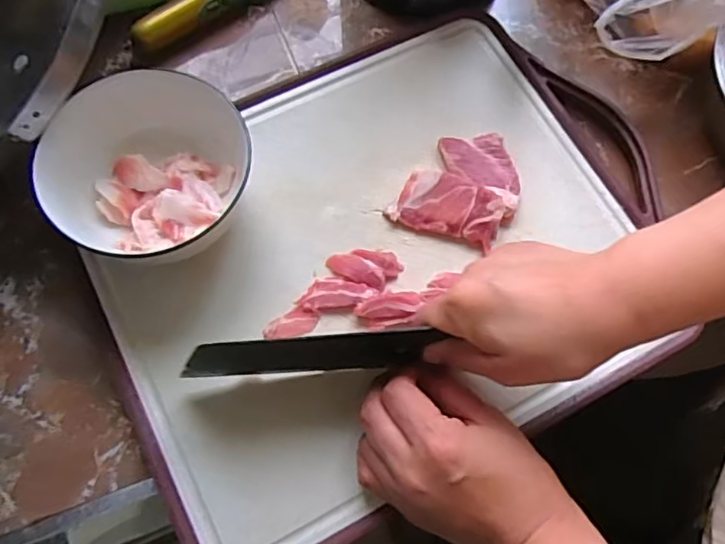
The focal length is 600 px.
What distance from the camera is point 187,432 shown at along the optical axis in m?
0.36

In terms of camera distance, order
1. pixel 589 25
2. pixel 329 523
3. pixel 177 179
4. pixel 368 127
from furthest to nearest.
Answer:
pixel 589 25 > pixel 368 127 > pixel 177 179 > pixel 329 523

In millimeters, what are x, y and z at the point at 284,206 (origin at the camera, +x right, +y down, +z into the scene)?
(-54, -45, 411)

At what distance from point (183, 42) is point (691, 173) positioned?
403mm

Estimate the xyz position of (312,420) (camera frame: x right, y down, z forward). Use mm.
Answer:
(-31, 92, 368)

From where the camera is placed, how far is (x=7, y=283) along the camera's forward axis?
1.331 ft

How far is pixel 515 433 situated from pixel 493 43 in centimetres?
30.2

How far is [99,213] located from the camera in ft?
1.25

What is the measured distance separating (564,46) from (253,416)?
37.9 cm

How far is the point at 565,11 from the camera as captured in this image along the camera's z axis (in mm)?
497

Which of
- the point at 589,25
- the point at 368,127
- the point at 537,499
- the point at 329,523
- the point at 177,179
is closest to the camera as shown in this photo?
the point at 537,499

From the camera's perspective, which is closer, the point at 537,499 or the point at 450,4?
the point at 537,499

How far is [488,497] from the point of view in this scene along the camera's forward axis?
0.30 meters

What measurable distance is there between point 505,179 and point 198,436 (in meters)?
0.27

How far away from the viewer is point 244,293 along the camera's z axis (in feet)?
1.30

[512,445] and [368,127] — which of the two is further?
[368,127]

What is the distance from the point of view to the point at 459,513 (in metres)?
0.31

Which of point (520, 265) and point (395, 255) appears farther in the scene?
point (395, 255)

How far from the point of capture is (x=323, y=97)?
0.44m

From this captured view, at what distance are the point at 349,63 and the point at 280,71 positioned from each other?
57 millimetres

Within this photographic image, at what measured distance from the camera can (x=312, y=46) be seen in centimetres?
47.9

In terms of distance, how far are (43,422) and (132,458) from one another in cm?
6.2

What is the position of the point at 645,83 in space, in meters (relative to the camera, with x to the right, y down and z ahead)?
(0.228, -0.152, 0.479)
